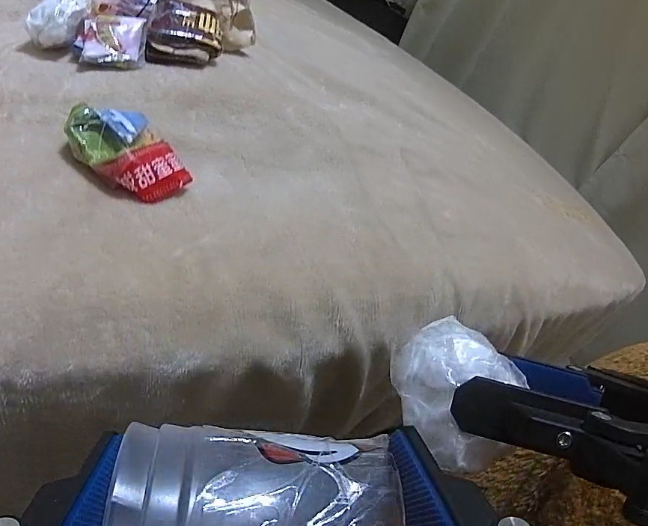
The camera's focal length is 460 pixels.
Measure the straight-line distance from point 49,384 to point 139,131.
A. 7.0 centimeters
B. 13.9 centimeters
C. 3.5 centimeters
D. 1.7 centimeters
B.
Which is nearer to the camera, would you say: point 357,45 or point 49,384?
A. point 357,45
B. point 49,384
B.
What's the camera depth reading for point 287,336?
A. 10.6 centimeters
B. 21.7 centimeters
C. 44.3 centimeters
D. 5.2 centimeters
B.
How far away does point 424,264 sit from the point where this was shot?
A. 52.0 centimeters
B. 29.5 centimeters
B.
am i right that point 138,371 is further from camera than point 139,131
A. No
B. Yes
A.
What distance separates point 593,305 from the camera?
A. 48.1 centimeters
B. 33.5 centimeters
A.
